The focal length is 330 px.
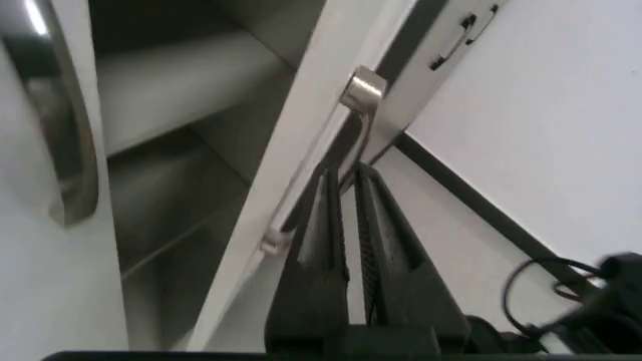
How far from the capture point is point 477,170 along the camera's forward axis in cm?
100.7

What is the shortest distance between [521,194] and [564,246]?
7.34 inches

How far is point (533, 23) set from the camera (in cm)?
77.4

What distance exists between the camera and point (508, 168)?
0.974 m

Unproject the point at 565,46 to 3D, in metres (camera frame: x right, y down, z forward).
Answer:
(0.604, -0.337, 0.785)

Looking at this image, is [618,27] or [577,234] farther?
[577,234]

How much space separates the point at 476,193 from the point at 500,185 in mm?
70

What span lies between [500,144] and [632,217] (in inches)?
14.92

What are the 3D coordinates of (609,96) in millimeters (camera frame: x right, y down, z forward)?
(708, -213, 779)

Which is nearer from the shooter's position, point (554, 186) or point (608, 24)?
point (608, 24)

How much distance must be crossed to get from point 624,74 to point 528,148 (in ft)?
0.868

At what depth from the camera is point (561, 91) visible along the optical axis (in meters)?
0.829

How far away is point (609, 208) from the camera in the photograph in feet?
2.861

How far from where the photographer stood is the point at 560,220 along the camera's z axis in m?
0.934

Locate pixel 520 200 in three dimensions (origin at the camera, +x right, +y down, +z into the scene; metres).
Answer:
(0.620, 0.049, 0.992)

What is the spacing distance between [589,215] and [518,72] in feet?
1.473

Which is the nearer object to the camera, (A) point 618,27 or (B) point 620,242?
(A) point 618,27

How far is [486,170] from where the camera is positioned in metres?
1.002

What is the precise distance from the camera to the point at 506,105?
2.945 ft

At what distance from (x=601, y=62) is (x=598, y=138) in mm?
193

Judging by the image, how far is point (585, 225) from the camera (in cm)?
90.1
